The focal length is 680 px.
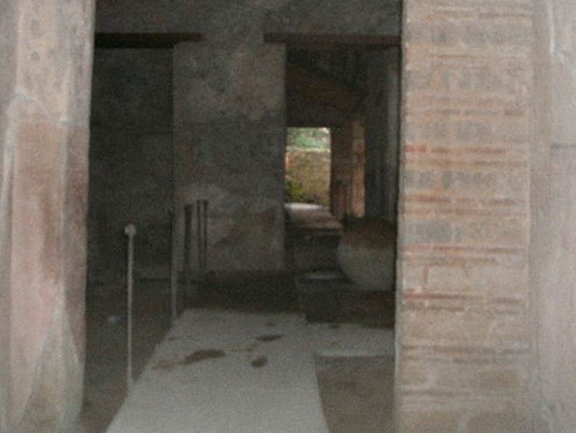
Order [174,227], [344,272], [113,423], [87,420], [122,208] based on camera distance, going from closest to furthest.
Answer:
[113,423], [87,420], [174,227], [344,272], [122,208]

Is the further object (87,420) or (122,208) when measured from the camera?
(122,208)

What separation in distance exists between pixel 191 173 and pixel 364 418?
14.6 feet

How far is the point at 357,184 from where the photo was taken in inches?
518

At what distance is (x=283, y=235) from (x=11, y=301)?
15.4ft

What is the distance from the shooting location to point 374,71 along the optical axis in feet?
33.4

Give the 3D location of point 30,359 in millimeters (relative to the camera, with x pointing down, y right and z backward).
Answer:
(618, -1114, -2929)

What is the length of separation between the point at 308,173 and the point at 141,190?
9.82 m

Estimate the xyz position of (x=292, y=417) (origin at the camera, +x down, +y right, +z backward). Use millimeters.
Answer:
(839, 18, -2852)

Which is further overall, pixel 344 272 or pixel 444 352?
pixel 344 272

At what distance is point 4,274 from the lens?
2.80 m

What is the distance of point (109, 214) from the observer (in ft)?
31.8

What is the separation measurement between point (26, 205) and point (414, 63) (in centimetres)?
176

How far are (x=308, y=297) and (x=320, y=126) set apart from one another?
939 cm

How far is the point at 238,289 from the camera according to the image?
5773mm

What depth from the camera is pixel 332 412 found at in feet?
11.5

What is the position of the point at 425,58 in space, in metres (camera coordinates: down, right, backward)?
(-0.67, 0.58, -2.88)

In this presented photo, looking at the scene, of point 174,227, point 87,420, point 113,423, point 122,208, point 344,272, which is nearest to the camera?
point 113,423

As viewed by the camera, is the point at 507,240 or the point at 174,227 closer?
the point at 507,240

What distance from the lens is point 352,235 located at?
672cm

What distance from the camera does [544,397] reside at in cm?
271

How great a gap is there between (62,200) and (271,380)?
1296 mm

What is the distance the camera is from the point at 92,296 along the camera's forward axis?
21.1 ft
